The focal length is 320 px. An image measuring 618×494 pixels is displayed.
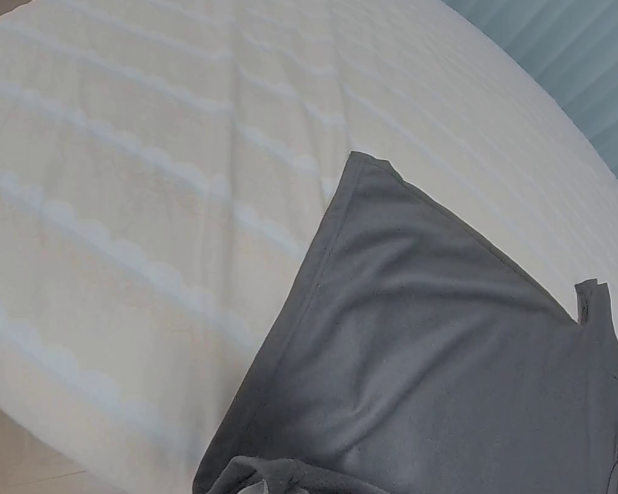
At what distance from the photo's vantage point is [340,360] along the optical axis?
0.203 meters

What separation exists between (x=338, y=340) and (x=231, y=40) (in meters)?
0.347

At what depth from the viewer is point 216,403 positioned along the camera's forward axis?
0.541 feet

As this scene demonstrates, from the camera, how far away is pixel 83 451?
131 millimetres

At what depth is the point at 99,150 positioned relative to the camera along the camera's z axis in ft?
0.701

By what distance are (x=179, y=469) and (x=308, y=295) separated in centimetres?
13.9

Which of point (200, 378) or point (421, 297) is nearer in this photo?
point (200, 378)

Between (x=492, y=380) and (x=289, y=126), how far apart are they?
0.293 m

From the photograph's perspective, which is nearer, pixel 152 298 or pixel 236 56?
pixel 152 298

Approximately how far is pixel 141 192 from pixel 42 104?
13.9 cm

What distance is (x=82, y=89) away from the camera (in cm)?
23.7

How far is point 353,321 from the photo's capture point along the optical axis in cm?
22.0

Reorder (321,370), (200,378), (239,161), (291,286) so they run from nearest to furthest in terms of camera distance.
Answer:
1. (200,378)
2. (321,370)
3. (291,286)
4. (239,161)

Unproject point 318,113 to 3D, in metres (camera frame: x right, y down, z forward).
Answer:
(0.011, -0.134, 0.323)

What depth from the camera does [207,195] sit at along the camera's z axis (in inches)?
8.98

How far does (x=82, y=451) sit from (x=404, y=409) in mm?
215

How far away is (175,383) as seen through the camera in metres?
0.161

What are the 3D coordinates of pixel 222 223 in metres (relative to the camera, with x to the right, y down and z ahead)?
(-0.060, -0.017, 0.222)

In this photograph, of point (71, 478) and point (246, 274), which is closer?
point (246, 274)

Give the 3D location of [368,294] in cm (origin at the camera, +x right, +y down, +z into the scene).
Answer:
(4.4, 3.4, 23.5)

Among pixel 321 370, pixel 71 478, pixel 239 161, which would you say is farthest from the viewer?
pixel 71 478

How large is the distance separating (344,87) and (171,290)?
1.015 ft

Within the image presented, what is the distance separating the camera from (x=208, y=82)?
29.1cm
